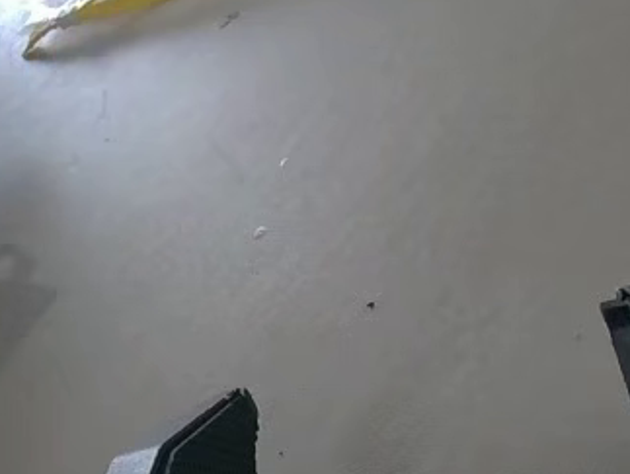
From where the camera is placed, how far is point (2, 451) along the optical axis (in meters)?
0.204

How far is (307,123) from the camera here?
0.225m

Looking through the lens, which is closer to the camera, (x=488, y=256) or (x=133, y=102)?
(x=488, y=256)

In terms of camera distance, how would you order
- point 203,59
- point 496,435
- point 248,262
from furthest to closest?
point 203,59
point 248,262
point 496,435

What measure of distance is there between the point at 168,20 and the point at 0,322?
140 millimetres

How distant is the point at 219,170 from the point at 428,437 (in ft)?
0.392

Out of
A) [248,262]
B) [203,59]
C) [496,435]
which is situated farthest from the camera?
[203,59]

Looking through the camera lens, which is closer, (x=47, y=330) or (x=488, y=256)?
(x=488, y=256)

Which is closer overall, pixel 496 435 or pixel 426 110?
pixel 496 435

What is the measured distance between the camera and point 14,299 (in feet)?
0.813

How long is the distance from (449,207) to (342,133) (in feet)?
0.164

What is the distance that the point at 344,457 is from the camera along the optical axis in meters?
0.147

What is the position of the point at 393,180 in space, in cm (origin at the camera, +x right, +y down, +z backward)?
(1.9, -1.4, -19.1)

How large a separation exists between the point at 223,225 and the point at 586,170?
0.326ft

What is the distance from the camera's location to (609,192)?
0.154 m

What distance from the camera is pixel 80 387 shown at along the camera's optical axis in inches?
8.00

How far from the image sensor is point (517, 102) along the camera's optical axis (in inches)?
7.30

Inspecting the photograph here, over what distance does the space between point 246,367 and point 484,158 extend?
7.3cm

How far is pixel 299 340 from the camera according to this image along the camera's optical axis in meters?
0.173

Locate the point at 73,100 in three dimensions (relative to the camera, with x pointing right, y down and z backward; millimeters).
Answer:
(-95, -54, -316)

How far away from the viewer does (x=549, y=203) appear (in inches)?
6.34

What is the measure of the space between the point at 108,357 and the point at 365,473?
0.091m

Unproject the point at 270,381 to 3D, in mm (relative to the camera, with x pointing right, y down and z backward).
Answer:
(-10, 32, -170)
